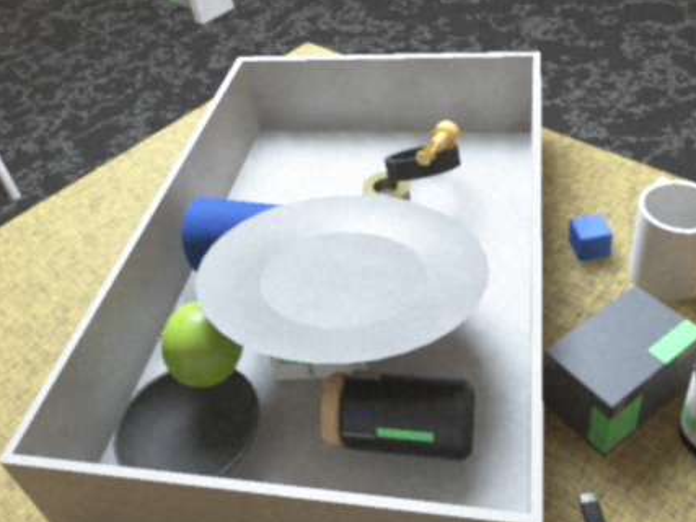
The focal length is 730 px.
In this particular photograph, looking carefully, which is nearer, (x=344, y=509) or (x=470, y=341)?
(x=344, y=509)

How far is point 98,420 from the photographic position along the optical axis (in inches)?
27.15

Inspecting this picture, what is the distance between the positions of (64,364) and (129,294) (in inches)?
4.44

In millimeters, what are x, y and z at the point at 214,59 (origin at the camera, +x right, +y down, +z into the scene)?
(-525, -790, 2799)

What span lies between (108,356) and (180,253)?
16.6cm

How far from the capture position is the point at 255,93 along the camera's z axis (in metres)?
1.006

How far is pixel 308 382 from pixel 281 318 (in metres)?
0.120

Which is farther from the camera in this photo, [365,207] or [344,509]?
[365,207]

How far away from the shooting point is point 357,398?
0.627 metres

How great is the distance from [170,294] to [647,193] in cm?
51.5

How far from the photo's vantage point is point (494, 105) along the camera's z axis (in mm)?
944

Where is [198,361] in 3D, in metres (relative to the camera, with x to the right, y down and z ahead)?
(-0.131, 0.086, 0.650)

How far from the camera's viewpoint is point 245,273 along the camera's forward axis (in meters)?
0.686

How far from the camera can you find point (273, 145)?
1.020m

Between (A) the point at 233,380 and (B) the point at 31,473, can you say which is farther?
(A) the point at 233,380

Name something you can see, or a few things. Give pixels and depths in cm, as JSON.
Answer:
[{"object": "jar", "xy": [400, 413], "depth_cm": 61.6}, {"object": "box", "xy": [620, 369], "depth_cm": 60.3}]

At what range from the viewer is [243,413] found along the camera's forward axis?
0.699 metres

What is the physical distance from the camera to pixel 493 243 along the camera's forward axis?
0.826 metres
